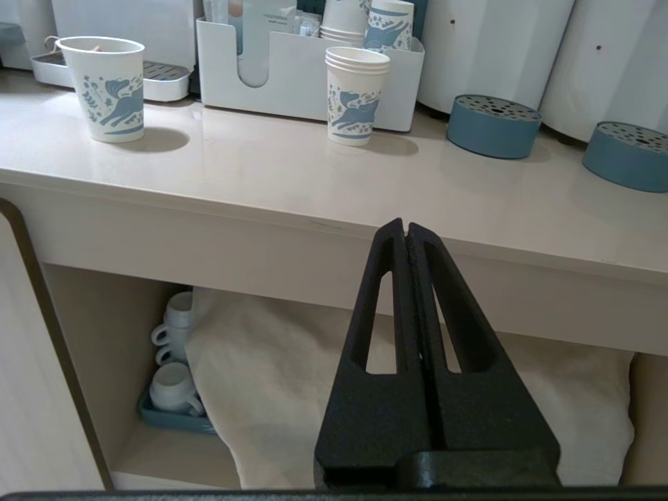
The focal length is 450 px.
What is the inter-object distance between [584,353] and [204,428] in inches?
24.32

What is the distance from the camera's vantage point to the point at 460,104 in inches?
23.14

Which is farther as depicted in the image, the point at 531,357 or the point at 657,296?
the point at 531,357

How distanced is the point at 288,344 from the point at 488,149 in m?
0.402

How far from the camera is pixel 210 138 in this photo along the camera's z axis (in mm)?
518

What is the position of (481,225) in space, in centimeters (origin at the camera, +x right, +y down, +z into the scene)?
(13.8, -2.4, 41.6)

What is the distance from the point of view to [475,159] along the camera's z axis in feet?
1.829

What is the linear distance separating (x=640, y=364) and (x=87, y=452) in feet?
2.761

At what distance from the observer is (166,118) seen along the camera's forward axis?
1.828 feet

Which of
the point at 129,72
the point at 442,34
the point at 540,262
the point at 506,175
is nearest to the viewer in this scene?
the point at 540,262

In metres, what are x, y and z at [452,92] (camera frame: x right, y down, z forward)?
(0.173, -0.229, 0.649)

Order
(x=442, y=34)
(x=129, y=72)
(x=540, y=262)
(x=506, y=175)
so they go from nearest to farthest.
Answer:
(x=540, y=262), (x=129, y=72), (x=506, y=175), (x=442, y=34)

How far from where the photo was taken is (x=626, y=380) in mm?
685

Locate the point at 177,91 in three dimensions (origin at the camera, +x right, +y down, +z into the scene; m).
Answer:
(-0.201, -0.206, 0.605)

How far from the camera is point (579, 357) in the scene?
67.7 centimetres

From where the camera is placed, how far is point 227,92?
0.591 m

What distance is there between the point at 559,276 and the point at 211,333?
509 mm

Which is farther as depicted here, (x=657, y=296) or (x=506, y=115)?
(x=506, y=115)

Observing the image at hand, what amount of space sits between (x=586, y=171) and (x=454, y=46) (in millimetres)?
248

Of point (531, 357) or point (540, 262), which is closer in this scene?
point (540, 262)

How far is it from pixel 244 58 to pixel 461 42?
292 mm

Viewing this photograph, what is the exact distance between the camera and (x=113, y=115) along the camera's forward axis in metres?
0.467

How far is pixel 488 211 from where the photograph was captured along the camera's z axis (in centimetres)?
44.3
